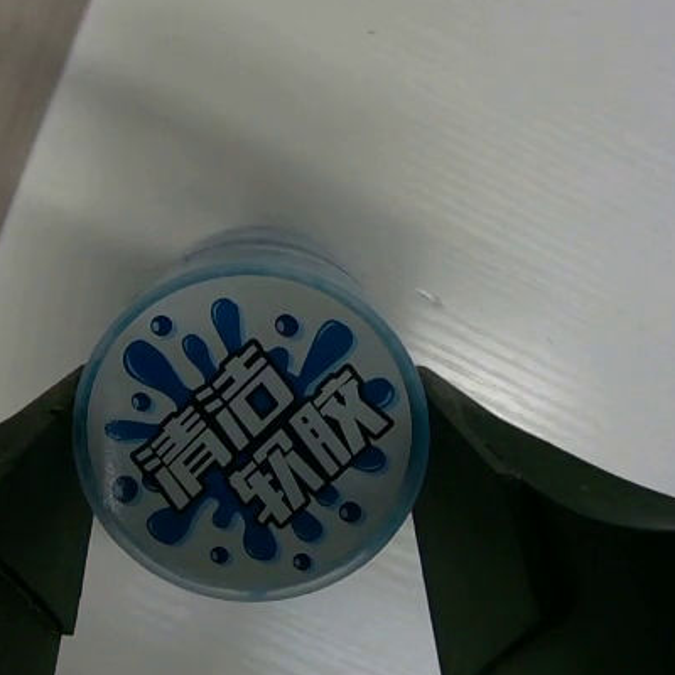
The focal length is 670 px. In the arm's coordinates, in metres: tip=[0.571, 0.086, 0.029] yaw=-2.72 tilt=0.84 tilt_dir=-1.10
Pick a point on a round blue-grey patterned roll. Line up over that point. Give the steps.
Round blue-grey patterned roll: pixel (250, 437)
Where the gripper would land: (252, 381)
Offset right in the image ≈ 0.002 m
Offset up in the image ≈ -0.002 m
Image right, in the arm's axes = (cos(yaw), sin(yaw)) = (cos(-2.72), sin(-2.72)) = (-0.912, -0.409)
Image up, in the arm's axes = (-sin(yaw), cos(yaw)) = (0.409, -0.912)
Move = offset right · image right + offset up · image up = 0.002 · (-0.912, -0.409) + (-0.002) · (0.409, -0.912) = (-0.003, 0.001) m
Target = tip + move = (0.571, 0.086) + (-0.003, 0.001) = (0.568, 0.087) m
Length of the move = √((-0.003)² + 0.001²) = 0.003 m
Already lined up (within 0.02 m)? 0.003 < 0.02, so yes
